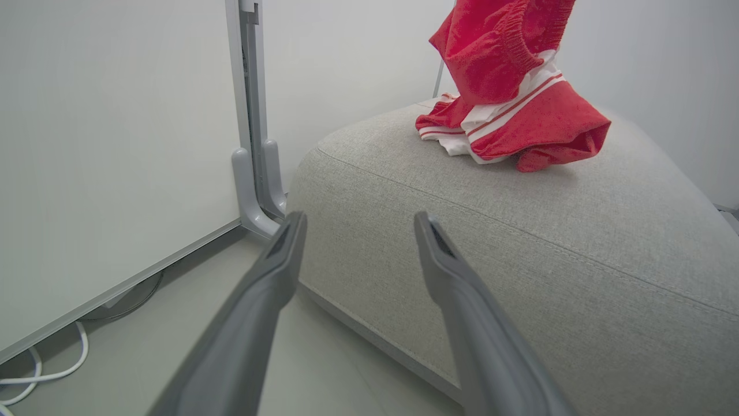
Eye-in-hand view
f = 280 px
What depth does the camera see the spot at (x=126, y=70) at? 37.4 centimeters
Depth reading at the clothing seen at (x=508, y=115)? 29.7 centimeters
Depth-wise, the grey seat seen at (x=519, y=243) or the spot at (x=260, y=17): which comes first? the grey seat seen at (x=519, y=243)
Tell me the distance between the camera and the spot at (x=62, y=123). 33.6 centimeters
